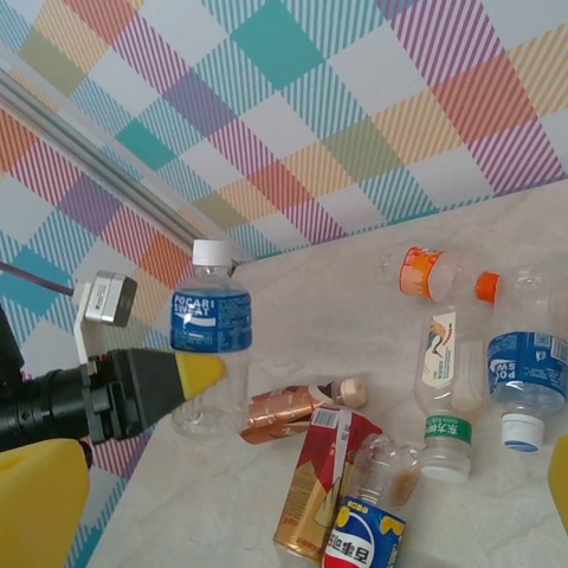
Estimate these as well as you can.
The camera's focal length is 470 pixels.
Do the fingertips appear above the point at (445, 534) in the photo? yes
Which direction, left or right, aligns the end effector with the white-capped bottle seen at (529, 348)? right
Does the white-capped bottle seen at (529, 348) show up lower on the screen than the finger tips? no
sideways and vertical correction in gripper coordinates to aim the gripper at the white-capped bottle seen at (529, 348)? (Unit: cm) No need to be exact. right 18 cm, down 14 cm
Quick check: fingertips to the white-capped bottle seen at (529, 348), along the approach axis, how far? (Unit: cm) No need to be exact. about 25 cm
